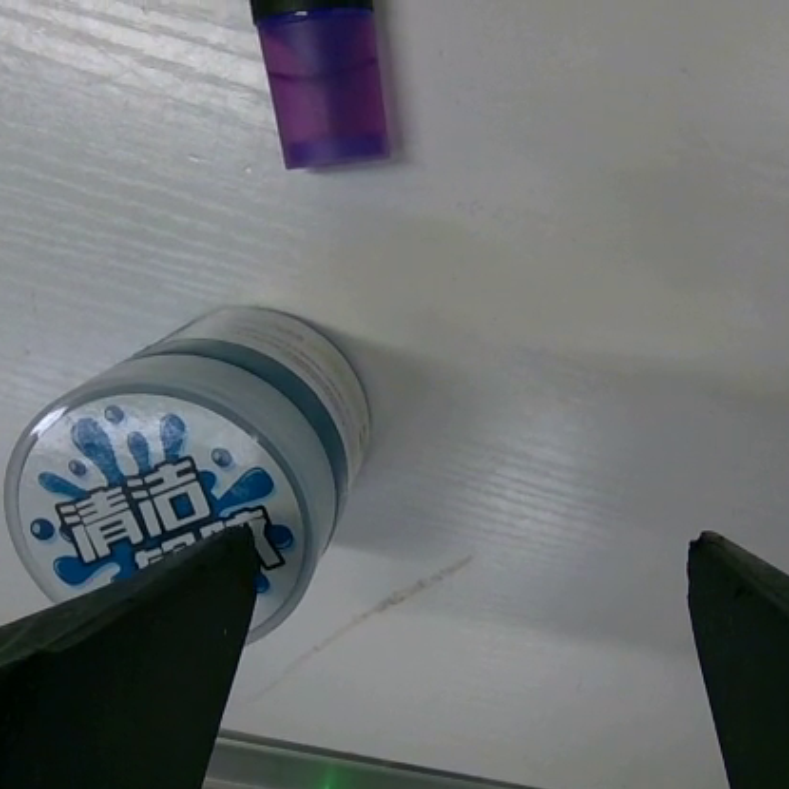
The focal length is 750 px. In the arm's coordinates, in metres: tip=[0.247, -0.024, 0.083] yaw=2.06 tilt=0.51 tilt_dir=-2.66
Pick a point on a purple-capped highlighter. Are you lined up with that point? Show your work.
Purple-capped highlighter: pixel (318, 42)
Where the gripper would land: (478, 428)
Offset right in the image ≈ -0.036 m
Offset up in the image ≈ 0.098 m
Image right, in the arm's axes = (cos(yaw), sin(yaw)) = (cos(2.06), sin(2.06)) = (-0.470, 0.883)
Image up, in the arm's axes = (-sin(yaw), cos(yaw)) = (-0.883, -0.470)
Move = offset right * image right + offset up * image up = -0.036 * (-0.470, 0.883) + 0.098 * (-0.883, -0.470) = (-0.070, -0.078) m
Target = tip + move = (0.247, -0.024) + (-0.070, -0.078) = (0.177, -0.102) m
Distance to move = sqrt((-0.070)^2 + (-0.078)^2) = 0.105 m
Lined up (within 0.02 m)? 0.105 >= 0.02, so no
